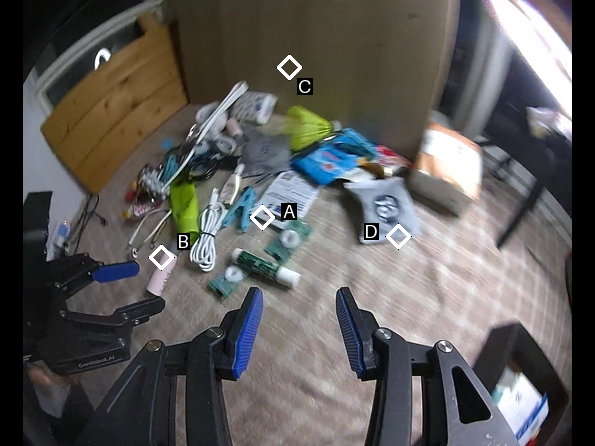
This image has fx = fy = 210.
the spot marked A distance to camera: 23.3 centimetres
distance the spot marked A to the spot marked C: 24.0 centimetres
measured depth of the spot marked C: 24.8 centimetres
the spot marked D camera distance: 20.9 centimetres
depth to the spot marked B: 23.2 centimetres
